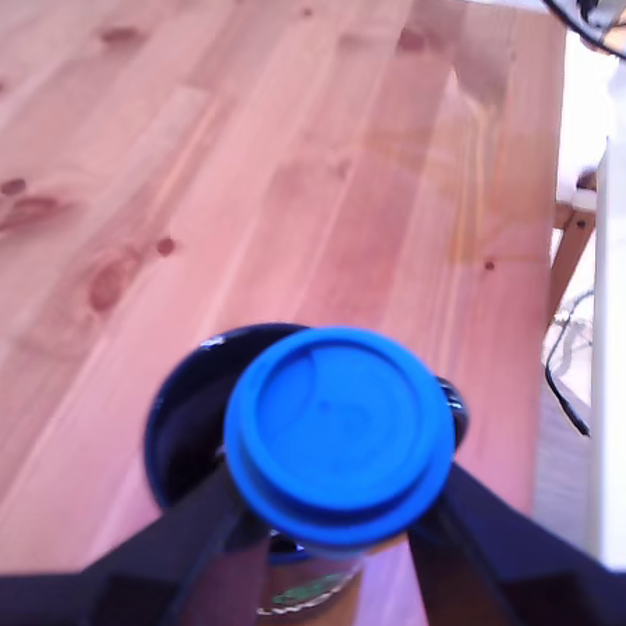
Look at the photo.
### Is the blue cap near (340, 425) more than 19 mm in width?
Yep

